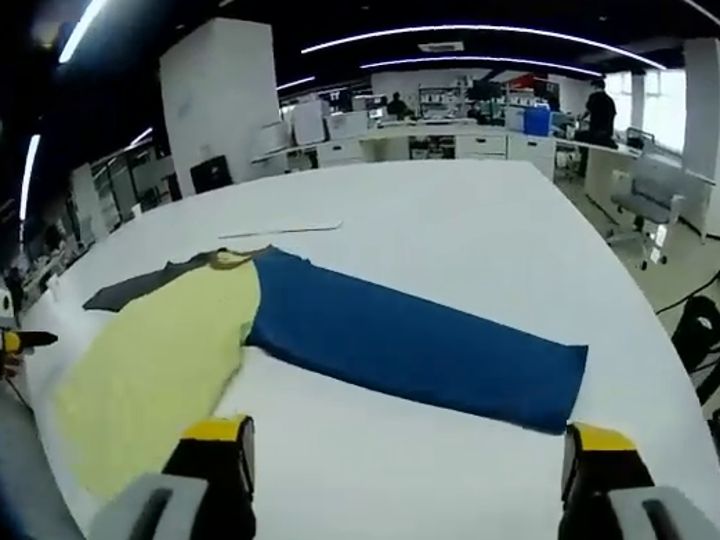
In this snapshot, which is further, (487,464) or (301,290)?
(301,290)

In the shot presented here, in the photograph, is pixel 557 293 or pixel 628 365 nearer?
pixel 628 365

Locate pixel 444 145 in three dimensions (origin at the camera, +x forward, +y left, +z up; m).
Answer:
(4.368, -1.323, 2.076)

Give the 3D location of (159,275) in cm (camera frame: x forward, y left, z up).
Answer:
(49.4, 41.1, -0.4)

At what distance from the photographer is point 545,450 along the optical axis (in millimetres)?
131

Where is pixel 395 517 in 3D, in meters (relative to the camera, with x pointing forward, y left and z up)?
(0.121, -0.014, -0.139)

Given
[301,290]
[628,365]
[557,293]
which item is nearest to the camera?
[628,365]

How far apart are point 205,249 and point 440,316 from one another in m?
0.510

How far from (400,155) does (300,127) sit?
1.970 metres

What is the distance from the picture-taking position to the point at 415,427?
17.3 cm

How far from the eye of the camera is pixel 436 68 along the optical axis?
16.172ft

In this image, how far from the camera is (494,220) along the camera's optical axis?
1.450ft

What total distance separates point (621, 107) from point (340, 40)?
5158 mm

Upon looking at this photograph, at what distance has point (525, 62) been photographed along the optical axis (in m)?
4.287

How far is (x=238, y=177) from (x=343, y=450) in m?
2.965

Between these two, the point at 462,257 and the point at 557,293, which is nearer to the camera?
the point at 557,293

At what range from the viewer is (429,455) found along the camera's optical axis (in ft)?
0.502

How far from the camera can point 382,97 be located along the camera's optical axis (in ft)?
17.383

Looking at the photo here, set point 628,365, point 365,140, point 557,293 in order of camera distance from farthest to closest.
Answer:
point 365,140
point 557,293
point 628,365

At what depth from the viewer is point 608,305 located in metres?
0.222

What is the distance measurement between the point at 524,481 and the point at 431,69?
6.643 metres

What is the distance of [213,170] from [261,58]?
1467 mm

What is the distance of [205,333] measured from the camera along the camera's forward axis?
0.988 feet
